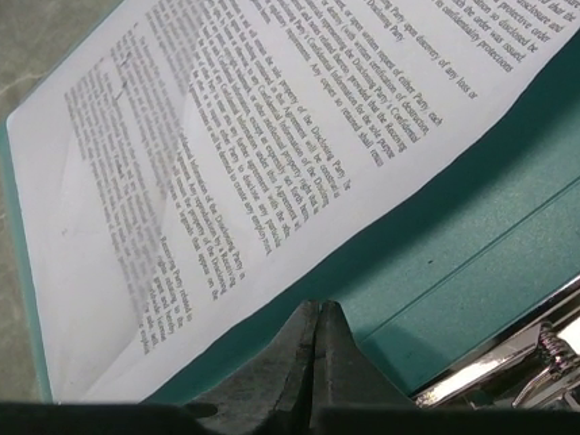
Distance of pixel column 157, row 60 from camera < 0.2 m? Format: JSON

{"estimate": false}

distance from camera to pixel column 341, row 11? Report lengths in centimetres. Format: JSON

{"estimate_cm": 20.4}

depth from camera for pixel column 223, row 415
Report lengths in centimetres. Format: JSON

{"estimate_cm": 7.1}

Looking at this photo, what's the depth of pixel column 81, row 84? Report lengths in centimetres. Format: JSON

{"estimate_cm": 28.6}

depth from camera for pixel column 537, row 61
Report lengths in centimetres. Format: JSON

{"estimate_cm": 15.3}

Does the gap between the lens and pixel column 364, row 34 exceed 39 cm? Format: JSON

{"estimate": false}

